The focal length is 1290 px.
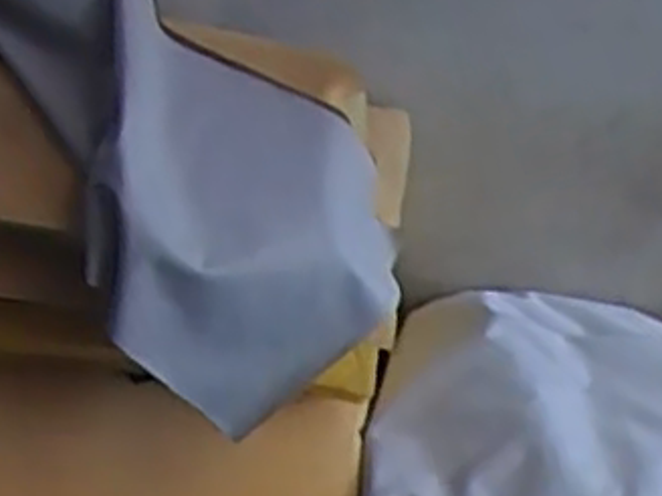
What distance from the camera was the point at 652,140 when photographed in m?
1.107

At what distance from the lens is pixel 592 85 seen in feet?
3.605

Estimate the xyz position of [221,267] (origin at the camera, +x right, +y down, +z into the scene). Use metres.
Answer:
(-0.078, 0.013, 0.906)

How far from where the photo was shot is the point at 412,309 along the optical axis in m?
1.170

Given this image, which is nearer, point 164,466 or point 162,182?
point 162,182

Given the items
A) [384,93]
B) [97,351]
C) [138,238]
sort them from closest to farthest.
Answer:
1. [138,238]
2. [97,351]
3. [384,93]

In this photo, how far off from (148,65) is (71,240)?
138 millimetres

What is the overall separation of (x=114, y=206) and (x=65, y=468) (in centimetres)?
26.1

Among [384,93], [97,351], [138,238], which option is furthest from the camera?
[384,93]

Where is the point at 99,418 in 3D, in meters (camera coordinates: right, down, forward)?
(-0.189, 0.139, 1.041)

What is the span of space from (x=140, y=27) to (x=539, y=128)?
376mm

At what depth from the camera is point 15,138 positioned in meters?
0.954

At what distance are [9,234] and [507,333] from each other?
17.37 inches

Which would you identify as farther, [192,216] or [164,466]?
[164,466]

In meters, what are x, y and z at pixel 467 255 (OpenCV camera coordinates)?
(0.124, 0.007, 1.193)

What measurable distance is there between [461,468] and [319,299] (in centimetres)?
23.5

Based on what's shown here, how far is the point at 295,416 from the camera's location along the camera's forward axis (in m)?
1.064

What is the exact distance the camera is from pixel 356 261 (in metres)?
0.964

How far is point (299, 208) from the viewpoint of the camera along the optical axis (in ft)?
3.097

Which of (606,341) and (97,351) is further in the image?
(606,341)

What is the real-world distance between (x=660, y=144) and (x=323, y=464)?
0.391 meters

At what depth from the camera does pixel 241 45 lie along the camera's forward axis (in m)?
1.000
